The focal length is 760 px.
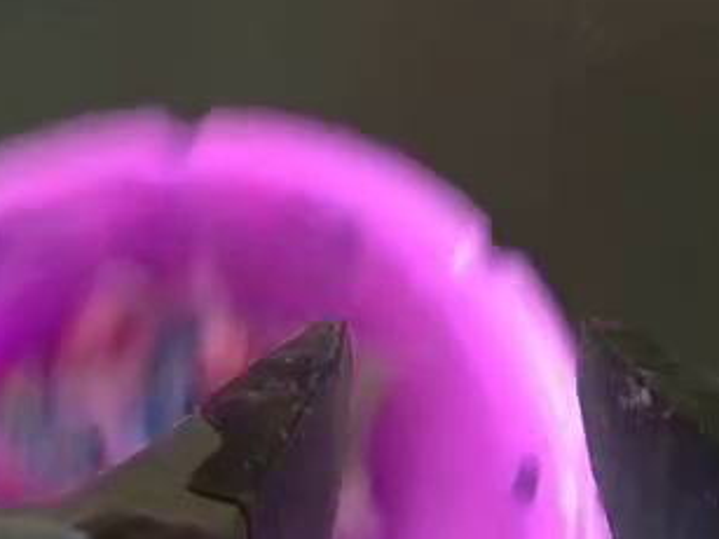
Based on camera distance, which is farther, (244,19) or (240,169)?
(244,19)

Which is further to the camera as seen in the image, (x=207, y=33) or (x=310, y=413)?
(x=207, y=33)

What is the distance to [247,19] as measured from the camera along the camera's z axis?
28.4cm

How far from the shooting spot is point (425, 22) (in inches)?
11.97

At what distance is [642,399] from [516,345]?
98mm

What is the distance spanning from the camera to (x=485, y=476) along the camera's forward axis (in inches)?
7.91

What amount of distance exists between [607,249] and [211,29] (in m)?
0.19

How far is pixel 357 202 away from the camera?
0.556ft

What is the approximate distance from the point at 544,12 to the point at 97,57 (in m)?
0.18

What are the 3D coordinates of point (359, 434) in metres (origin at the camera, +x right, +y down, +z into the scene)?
(0.000, 0.050, 0.233)

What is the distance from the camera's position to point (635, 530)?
0.283 feet

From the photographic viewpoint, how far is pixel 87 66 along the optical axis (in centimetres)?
26.8

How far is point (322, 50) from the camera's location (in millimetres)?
292

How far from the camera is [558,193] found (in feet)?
1.05

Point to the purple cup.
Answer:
(153, 324)

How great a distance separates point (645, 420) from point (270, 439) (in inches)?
1.60

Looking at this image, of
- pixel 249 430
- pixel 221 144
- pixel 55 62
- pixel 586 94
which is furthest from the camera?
pixel 586 94

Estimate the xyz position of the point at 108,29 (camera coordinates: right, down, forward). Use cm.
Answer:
(-8.9, -8.6, 27.0)
